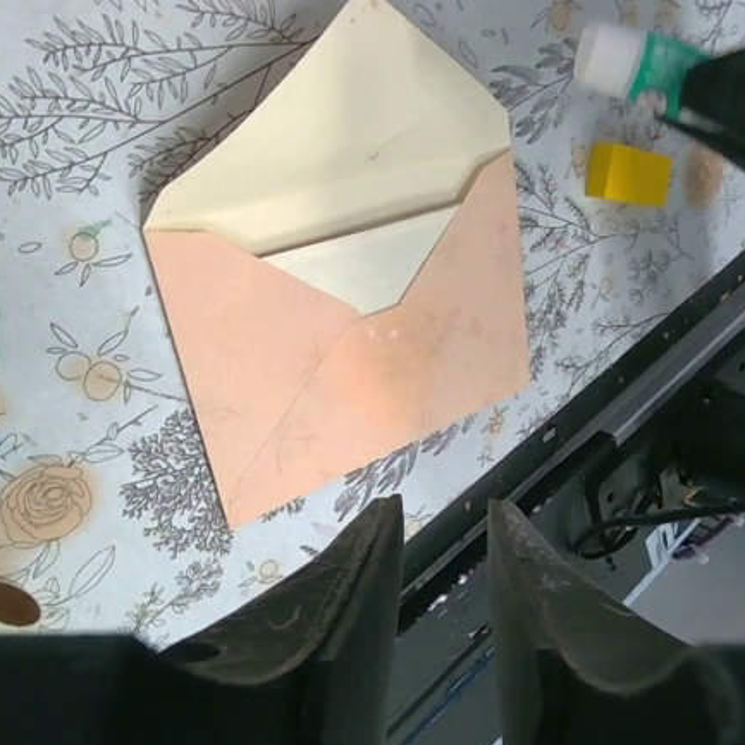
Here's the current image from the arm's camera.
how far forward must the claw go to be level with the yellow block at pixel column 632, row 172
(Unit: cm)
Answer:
approximately 24.0 centimeters
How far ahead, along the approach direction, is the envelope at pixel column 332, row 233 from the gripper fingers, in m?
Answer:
approximately 0.148 meters
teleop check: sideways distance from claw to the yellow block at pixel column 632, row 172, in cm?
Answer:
9.0 centimeters to the right
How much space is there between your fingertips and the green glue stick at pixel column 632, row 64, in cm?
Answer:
approximately 14.3 centimeters
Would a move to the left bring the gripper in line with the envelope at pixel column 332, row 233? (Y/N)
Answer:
Y
